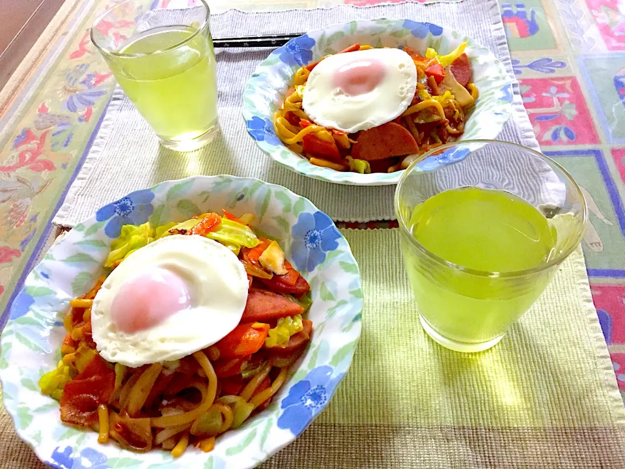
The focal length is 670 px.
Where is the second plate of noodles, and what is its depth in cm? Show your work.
Position in the image: (411, 134)
Edge pixels: (247, 120), (512, 81)
Size in the image = √((512 − 247)² + (120 − 81)²) = 268 px
Real size ≈ 20.7 cm
Distance from the camera = focal length × real size ÷ size in the image = 670 × 20.7 ÷ 268 = 51.8 cm
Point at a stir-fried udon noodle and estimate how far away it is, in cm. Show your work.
Position in the image: (196, 375)
Edge pixels: (73, 424), (303, 279)
Size in the image = √((303 − 73)² + (424 − 279)²) = 272 px
Real size ≈ 15.4 cm
Distance from the camera = focal length × real size ÷ size in the image = 670 × 15.4 ÷ 272 = 37.9 cm
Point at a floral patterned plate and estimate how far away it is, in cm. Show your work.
Position in the image: (375, 36)
Edge pixels: (243, 99), (504, 70)
Size in the image = √((504 − 243)² + (99 − 70)²) = 263 px
Real size ≈ 21.3 cm
Distance from the camera = focal length × real size ÷ size in the image = 670 × 21.3 ÷ 263 = 54.3 cm
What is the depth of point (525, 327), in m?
0.413
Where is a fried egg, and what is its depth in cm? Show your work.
Position in the image: (168, 301)
Edge pixels: (94, 339), (242, 264)
Size in the image = √((242 − 94)² + (339 − 264)²) = 166 px
Real size ≈ 9.5 cm
Distance from the camera = focal length × real size ÷ size in the image = 670 × 9.5 ÷ 166 = 38.3 cm
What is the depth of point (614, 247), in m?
0.447
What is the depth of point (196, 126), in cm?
54.8
